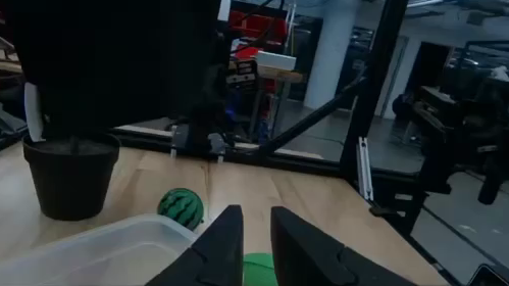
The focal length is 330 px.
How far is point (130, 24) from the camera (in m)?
0.295
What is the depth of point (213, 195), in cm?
61.7
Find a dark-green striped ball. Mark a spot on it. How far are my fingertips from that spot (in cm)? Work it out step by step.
Where the fingertips would meet: pixel (258, 224), depth ~ 11.0 cm
Dark-green striped ball: pixel (181, 204), depth ~ 43.6 cm
Forward = object depth - fingertip depth = 43.6 - 11.0 = 32.6 cm
Right of the fingertips ~ -7.2 cm
Down from the fingertips ~ 3.2 cm
Total distance = sqrt(forward**2 + right**2 + down**2) = sqrt(32.6**2 + (-7.2)**2 + 3.2**2) = 33.5 cm
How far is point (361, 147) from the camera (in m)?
0.797
